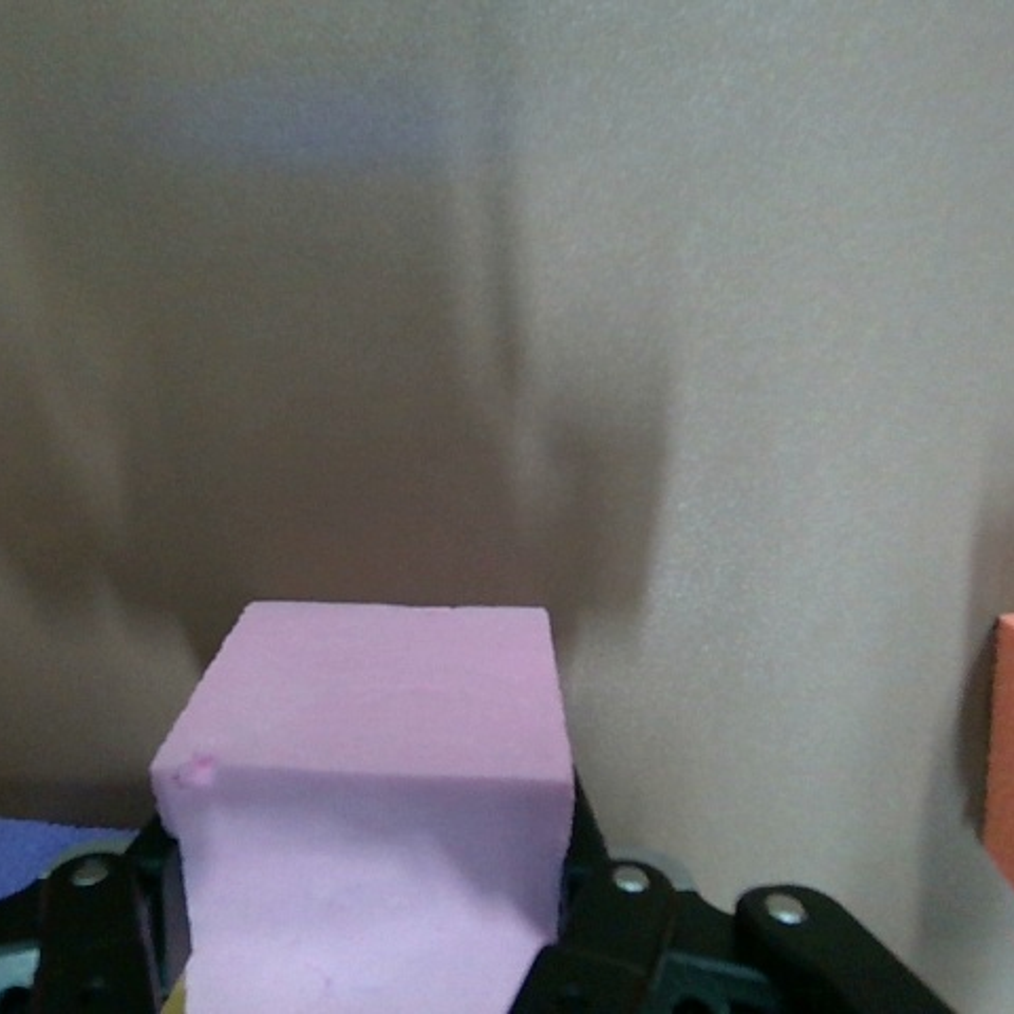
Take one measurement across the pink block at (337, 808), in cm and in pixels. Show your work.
True span: about 5.9 cm
Edges: (161, 808), (571, 808)
Span in pixels = 571 - 161 = 410 px
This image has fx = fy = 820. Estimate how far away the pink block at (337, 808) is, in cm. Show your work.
Depth = focal length * true span / span in pixels = 820 * 5.9 / 410 = 11.8 cm
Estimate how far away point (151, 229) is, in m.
0.151
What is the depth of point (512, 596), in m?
0.169
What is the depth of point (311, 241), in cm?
14.9
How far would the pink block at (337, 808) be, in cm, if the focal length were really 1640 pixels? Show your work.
Depth = focal length * true span / span in pixels = 1640 * 5.9 / 410 = 23.6 cm
